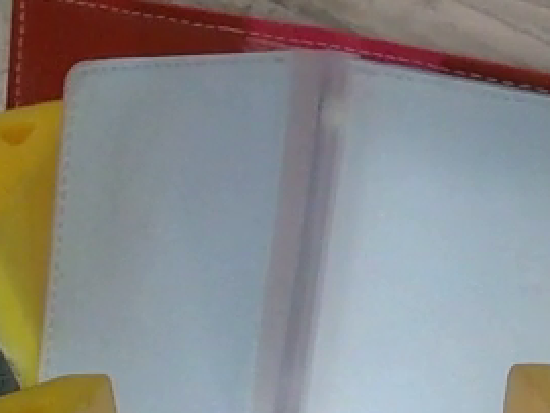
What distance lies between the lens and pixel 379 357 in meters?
0.165

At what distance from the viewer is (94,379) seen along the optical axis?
0.299 feet

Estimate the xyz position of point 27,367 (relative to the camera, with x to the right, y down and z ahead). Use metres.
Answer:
(-0.035, 0.022, 0.117)

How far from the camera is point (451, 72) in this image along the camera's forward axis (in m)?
0.148

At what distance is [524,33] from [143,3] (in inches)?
3.49

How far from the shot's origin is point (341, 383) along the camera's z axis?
17.1cm

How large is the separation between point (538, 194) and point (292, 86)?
0.162 feet

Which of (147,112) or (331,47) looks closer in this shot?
(147,112)

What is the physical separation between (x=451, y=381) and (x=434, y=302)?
16 mm

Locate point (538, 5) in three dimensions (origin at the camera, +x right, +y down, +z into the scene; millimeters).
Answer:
(47, -36, 137)

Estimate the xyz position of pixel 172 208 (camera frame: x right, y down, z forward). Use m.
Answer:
(-0.016, 0.000, 0.128)

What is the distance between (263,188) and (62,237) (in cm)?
4.7

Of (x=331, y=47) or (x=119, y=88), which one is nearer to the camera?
(x=119, y=88)

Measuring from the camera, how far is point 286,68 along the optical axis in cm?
14.8

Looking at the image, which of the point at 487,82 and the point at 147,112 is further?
the point at 487,82

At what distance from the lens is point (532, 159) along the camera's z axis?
0.143 meters

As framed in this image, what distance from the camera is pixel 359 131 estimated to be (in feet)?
0.513

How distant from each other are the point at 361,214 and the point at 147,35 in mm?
67

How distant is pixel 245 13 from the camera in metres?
0.169

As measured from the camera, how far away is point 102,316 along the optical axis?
12.3 cm
